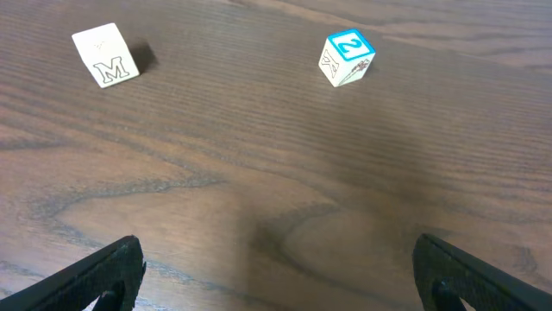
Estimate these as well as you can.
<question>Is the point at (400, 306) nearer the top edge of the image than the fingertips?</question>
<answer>no</answer>
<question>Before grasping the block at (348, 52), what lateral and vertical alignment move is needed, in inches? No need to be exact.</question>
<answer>2 inches to the right and 2 inches up</answer>
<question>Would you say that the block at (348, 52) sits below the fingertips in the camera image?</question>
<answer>no</answer>
